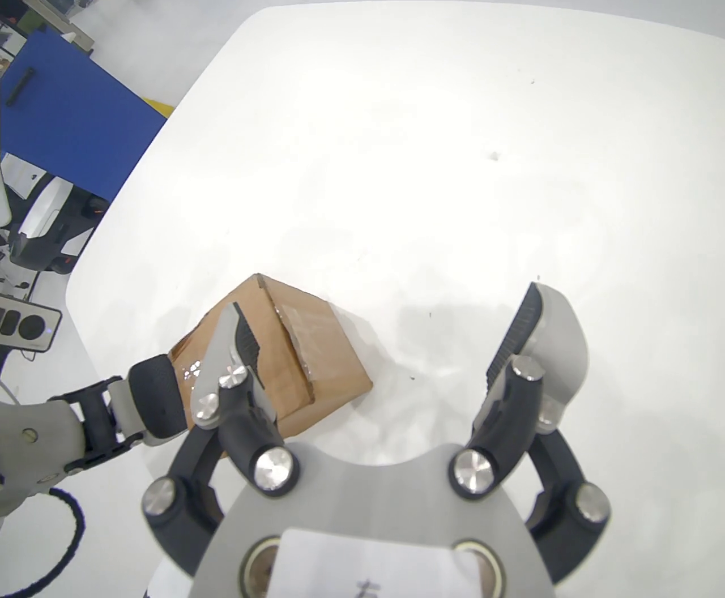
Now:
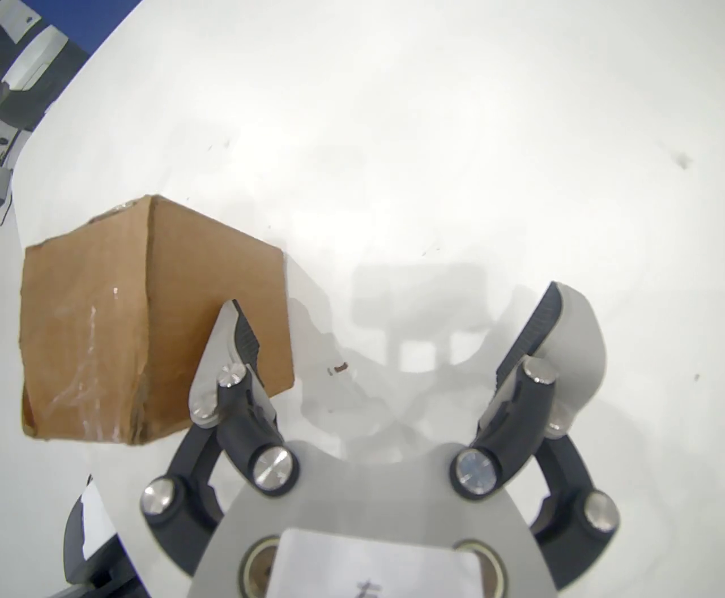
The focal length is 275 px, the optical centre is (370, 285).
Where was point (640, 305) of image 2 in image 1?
[474, 261]
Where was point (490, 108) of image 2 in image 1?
[373, 182]
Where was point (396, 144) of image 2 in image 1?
[328, 214]
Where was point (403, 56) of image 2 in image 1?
[322, 166]
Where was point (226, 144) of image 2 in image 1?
[231, 241]
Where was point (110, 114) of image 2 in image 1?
[147, 241]
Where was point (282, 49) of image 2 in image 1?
[254, 178]
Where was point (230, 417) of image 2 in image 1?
on the gripper
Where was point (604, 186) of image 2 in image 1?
[440, 205]
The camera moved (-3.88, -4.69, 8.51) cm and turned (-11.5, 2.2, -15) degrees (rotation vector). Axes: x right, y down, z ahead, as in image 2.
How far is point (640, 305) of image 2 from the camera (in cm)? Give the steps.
Match in image 1: (474, 261)
Lens distortion: small
Corrected for the turn = (474, 261) rotated by (11.5, -2.2, 15) degrees = (475, 232)
Shift in x = 475 - 640 = -165 px
Pixels from centre = 475 - 370 = 105 px
Depth = (focal length * move right - pixels from centre * move ahead) / shift = (275 * (-3.88) - 105 * 8.51) / (-165) = (-1067 - 893.55) / (-165) = -1960.55 / (-165) = 11.9 cm
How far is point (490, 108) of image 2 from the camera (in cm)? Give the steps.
Match in image 1: (373, 182)
Lens distortion: small
Corrected for the turn = (373, 182) rotated by (11.5, -2.2, 15) degrees = (399, 117)
Shift in x = 399 - 490 = -91 px
Pixels from centre = 399 - 370 = 29 px
Depth = (focal length * move right - pixels from centre * move ahead) / shift = (275 * (-3.88) - 29 * 8.51) / (-91) = (-1067 - 246.79) / (-91) = -1313.79 / (-91) = 14.4 cm
